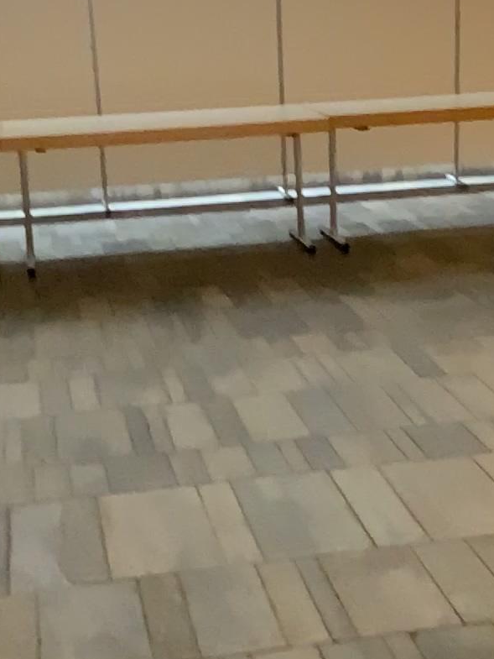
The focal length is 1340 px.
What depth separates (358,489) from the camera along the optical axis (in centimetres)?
394

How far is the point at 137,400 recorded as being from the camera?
191 inches

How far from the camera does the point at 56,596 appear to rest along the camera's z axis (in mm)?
3341

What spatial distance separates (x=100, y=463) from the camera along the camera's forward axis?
13.9ft
